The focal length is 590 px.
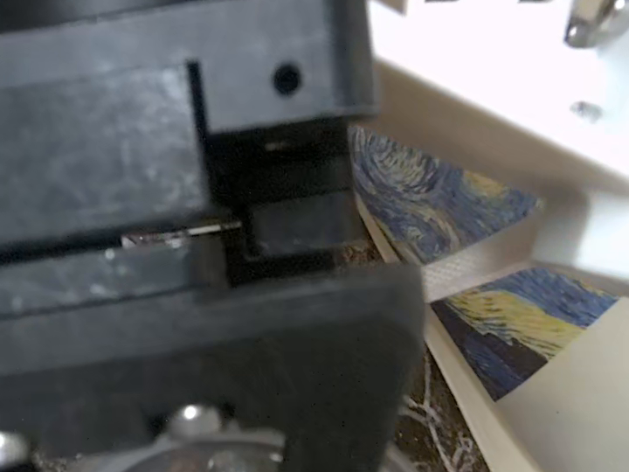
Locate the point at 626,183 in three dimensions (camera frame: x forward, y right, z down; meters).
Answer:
(0.098, 0.048, -0.007)

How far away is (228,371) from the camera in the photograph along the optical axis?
0.197 feet

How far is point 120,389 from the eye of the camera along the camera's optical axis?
2.32 inches

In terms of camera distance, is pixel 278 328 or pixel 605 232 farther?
pixel 605 232

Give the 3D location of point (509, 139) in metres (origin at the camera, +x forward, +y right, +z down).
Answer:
(0.097, 0.030, -0.014)

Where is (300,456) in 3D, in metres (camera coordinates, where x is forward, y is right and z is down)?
(0.065, -0.002, 0.023)

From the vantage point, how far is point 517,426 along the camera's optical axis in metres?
0.310

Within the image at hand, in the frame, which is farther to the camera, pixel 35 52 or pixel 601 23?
pixel 601 23

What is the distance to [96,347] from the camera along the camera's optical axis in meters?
0.058

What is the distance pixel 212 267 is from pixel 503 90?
5.3cm

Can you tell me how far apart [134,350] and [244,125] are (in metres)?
0.024

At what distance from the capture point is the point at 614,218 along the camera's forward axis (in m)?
0.102

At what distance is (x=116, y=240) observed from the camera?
61mm

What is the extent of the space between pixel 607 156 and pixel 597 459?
22.6cm

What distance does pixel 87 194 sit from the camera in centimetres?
5.9

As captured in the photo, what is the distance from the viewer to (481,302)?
279mm

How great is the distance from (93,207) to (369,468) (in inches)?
1.61

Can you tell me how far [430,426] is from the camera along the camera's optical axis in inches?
13.68

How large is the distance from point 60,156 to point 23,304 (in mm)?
15

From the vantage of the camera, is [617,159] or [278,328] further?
[617,159]

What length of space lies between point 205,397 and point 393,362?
2.0cm
